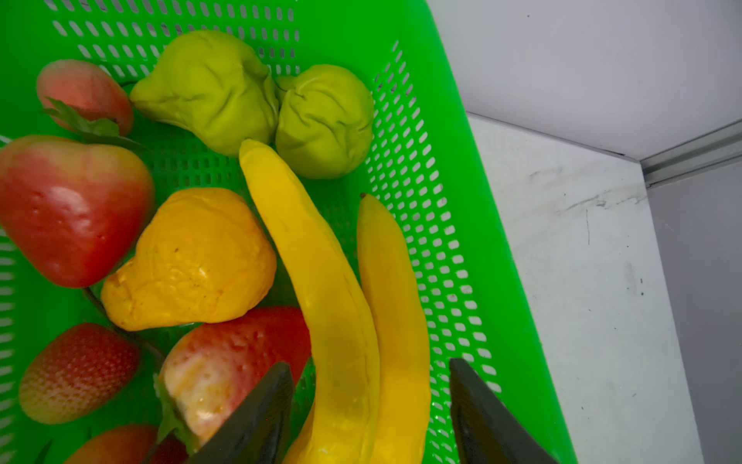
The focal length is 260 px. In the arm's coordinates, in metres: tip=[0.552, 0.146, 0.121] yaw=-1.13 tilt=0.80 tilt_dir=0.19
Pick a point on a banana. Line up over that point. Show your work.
Banana: pixel (387, 276)
Going straight down, the gripper lands at: (351, 361)
Error right in the picture ≈ 0.024 m
Error up in the picture ≈ 0.037 m
Picture right, in the arm's axes = (cos(yaw), sin(yaw)) = (cos(-1.13), sin(-1.13)) = (0.427, -0.904)
Picture up, in the arm's axes = (-sin(yaw), cos(yaw)) = (0.904, 0.427)
Move = error right × picture right + error up × picture up = 0.024 × (0.427, -0.904) + 0.037 × (0.904, 0.427) = (0.044, -0.006) m
Target = tip + move = (0.552, 0.146) + (0.044, -0.006) = (0.596, 0.140) m
Distance to move = √(0.044² + (-0.006)²) = 0.044 m
Lined up before the move (within 0.02 m)? 0.044 ≥ 0.02, so no
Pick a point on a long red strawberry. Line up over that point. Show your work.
Long red strawberry: pixel (83, 368)
Going straight down, the gripper lands at: (351, 361)
Error right in the picture ≈ -0.118 m
Error up in the picture ≈ -0.003 m
Picture right, in the arm's axes = (cos(yaw), sin(yaw)) = (cos(-1.13), sin(-1.13)) = (0.427, -0.904)
Picture up, in the arm's axes = (-sin(yaw), cos(yaw)) = (0.904, 0.427)
Move = error right × picture right + error up × picture up = -0.118 × (0.427, -0.904) + (-0.003) × (0.904, 0.427) = (-0.053, 0.105) m
Target = tip + move = (0.552, 0.146) + (-0.053, 0.105) = (0.499, 0.251) m
Distance to move = √((-0.053)² + 0.105²) = 0.118 m
Lined up before the move (within 0.02 m)? 0.118 ≥ 0.02, so no
